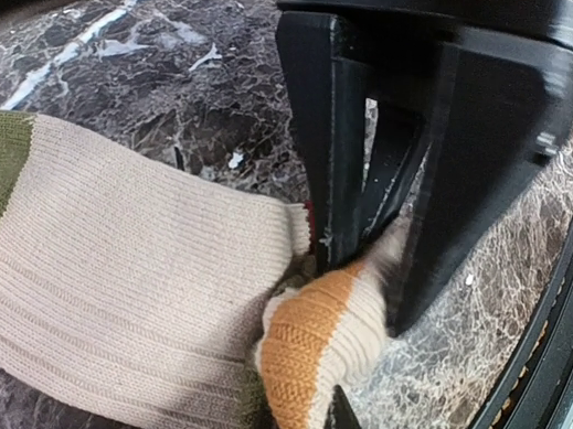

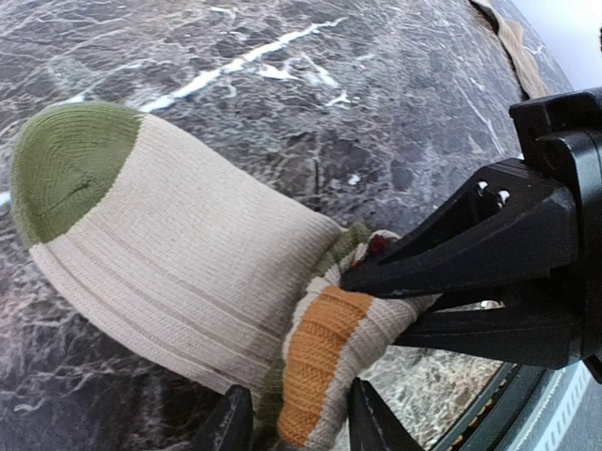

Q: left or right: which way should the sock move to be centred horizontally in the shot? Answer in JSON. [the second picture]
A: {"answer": "right"}
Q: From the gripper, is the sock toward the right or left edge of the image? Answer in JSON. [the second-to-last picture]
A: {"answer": "left"}
